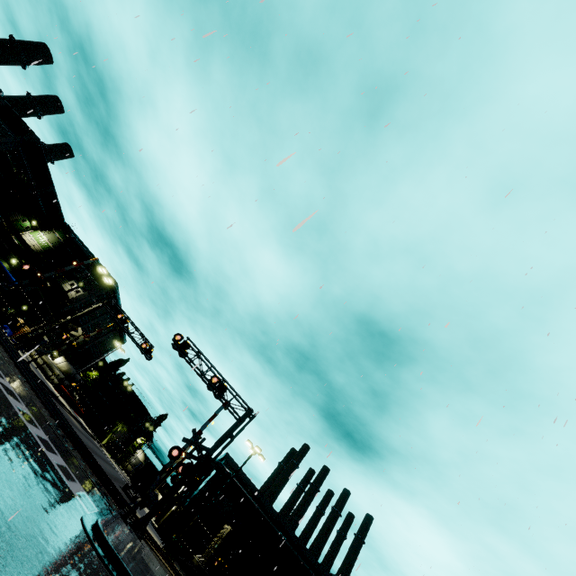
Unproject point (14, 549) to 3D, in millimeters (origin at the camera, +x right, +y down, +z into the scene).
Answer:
(-4094, 3918, 4316)

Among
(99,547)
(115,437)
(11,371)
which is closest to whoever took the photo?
(99,547)

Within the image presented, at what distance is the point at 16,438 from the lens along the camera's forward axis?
838 cm

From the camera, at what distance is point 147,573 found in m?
10.5

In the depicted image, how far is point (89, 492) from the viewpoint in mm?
13172

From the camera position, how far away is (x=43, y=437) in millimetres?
12125

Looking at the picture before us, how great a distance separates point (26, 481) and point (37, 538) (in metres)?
2.18

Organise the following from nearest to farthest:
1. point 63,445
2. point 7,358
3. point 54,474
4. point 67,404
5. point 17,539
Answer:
point 17,539 < point 54,474 < point 63,445 < point 7,358 < point 67,404

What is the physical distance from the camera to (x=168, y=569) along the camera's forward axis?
16953 mm

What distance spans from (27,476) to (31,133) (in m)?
51.7

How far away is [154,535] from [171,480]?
6.05 metres

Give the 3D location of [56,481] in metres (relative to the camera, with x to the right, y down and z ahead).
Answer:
(-7.35, 6.15, 9.13)

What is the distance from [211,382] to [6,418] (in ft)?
39.9

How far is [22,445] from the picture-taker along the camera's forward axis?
27.7ft

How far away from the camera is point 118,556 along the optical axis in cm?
818

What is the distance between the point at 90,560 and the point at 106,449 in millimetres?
84453

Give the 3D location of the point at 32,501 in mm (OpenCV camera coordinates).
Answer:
(-5527, 4630, 6238)

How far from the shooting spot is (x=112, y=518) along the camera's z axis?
11609 millimetres

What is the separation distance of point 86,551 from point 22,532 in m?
3.47

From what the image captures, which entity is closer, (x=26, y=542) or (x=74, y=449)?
(x=26, y=542)

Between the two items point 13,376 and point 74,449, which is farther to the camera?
point 74,449

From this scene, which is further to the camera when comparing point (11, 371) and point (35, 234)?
point (35, 234)

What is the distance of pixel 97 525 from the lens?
8719 millimetres
